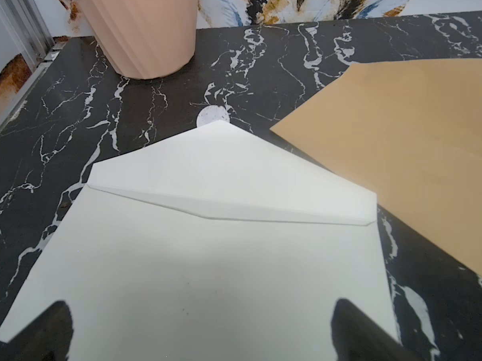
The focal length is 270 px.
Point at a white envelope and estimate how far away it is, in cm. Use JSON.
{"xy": [212, 243], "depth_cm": 17.8}
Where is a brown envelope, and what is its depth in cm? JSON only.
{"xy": [467, 142], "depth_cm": 20.5}
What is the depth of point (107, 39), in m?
0.270
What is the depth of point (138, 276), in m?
0.170
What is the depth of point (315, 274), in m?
0.160
